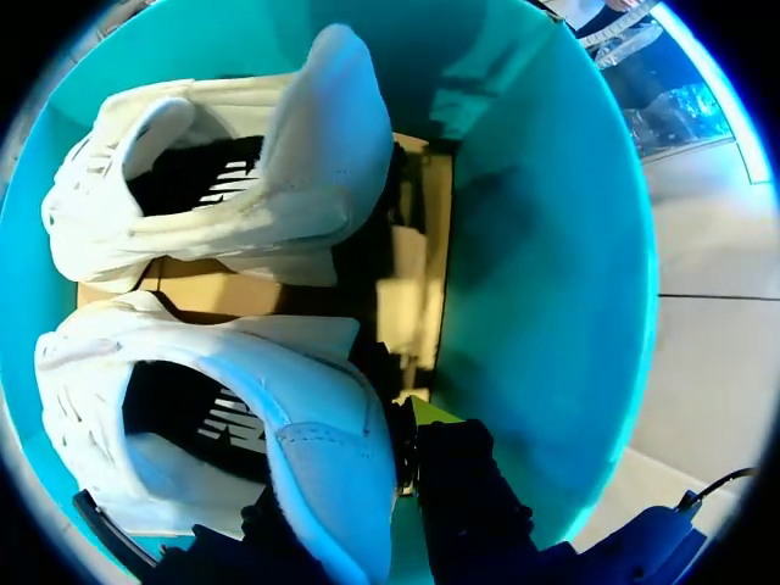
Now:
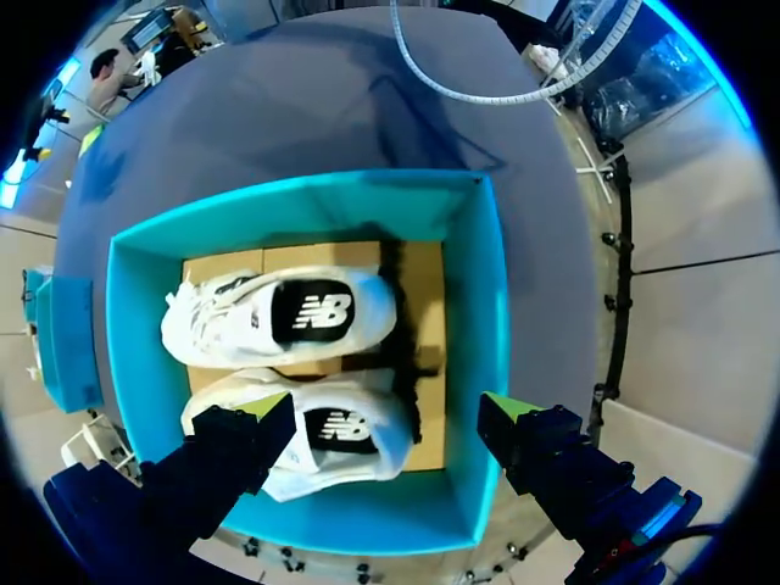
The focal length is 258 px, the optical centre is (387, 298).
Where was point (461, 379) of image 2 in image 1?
[485, 348]
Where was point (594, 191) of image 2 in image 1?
hidden
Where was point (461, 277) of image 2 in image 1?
[501, 167]
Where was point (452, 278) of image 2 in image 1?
[475, 182]
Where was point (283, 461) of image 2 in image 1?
[127, 460]
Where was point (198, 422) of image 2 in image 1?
on the gripper
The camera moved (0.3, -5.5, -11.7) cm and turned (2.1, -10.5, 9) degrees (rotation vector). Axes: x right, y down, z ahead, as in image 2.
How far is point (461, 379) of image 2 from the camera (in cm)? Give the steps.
Same point in image 1: (485, 348)
Lens distortion: small
Corrected for the turn = (485, 348) rotated by (-2.1, 10.5, -9) degrees = (553, 342)
Parallax in x = 553 - 461 = 92 px
Pixels from centre = 553 - 387 = 166 px
Depth = (focal length × move right - pixels from centre × move ahead) / parallax = (258 × 0.3 - 166 × (-11.7)) / 92 = (77.4 - (-1942.2)) / 92 = 2019.6 / 92 = 22.0 cm
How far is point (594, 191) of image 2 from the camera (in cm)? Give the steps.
Same point in image 1: hidden, so can't triangulate
Estimated depth ≈ 107.3 cm
